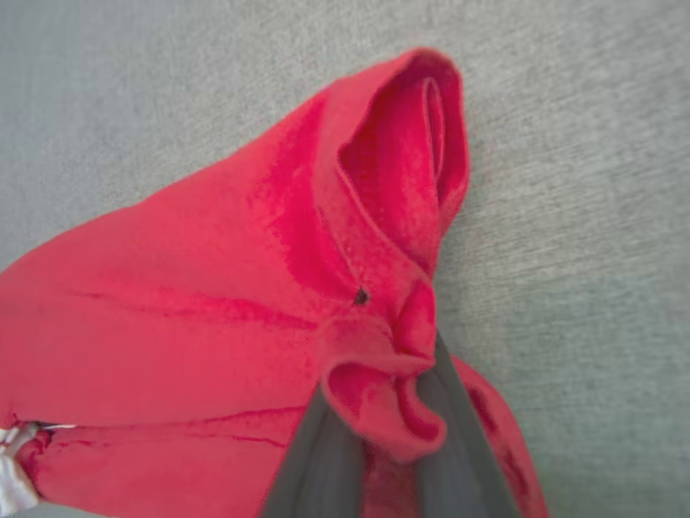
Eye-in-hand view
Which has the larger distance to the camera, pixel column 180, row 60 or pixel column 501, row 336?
pixel column 180, row 60
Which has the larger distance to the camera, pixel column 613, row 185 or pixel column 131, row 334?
pixel column 131, row 334
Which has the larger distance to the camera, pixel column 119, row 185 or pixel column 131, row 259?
pixel column 119, row 185
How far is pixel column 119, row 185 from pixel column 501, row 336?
0.182 m
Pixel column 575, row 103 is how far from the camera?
0.086 m
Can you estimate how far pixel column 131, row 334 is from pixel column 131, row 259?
0.033 m
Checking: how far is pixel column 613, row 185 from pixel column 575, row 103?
0.024 m
